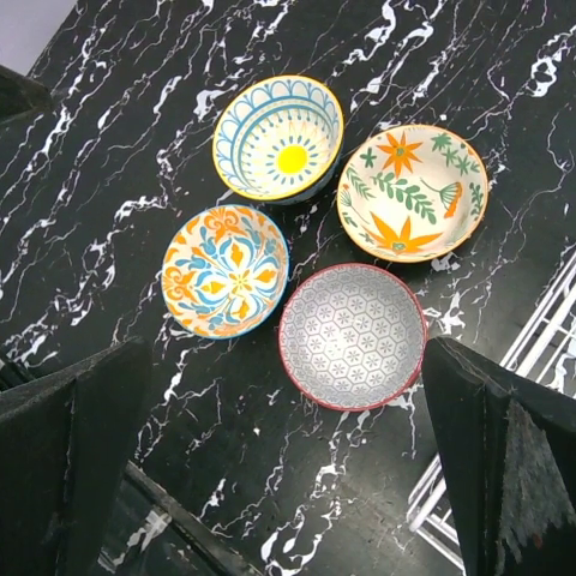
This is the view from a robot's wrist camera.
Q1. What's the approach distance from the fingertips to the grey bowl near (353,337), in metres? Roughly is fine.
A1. 0.15 metres

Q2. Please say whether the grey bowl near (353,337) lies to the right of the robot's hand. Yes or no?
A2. Yes

